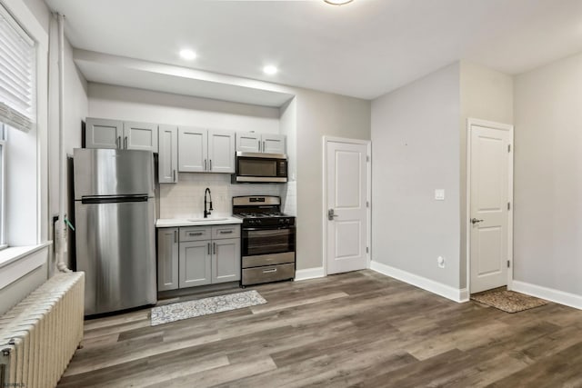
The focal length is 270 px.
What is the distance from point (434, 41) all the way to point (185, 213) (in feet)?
11.9

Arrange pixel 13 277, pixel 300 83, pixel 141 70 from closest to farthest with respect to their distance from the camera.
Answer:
pixel 13 277
pixel 141 70
pixel 300 83

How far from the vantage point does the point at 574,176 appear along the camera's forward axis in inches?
119

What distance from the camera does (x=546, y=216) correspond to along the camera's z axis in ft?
10.7

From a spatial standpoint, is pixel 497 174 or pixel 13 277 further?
pixel 497 174

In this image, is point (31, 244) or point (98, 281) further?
point (98, 281)

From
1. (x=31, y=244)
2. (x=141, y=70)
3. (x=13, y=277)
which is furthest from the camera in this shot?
(x=141, y=70)

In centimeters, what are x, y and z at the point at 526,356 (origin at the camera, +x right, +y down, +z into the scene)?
(183, 126, 212)

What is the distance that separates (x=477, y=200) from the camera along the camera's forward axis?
10.9ft

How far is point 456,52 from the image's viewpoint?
2953 mm

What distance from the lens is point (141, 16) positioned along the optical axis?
239cm

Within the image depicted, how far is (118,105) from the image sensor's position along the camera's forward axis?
11.7ft

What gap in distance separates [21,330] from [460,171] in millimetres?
3861

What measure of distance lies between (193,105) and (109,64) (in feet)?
3.74

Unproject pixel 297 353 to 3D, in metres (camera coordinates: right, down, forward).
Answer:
(0.05, 1.26, 2.15)

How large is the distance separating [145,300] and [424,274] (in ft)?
11.1

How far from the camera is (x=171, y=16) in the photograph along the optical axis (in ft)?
7.85

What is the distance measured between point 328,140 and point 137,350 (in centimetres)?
338

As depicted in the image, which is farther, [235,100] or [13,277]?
[235,100]

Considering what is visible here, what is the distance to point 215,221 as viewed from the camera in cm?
353

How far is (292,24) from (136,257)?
2783 mm

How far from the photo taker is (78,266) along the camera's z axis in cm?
265

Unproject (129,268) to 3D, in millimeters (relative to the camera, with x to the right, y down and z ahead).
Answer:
(-1684, 778, 2848)
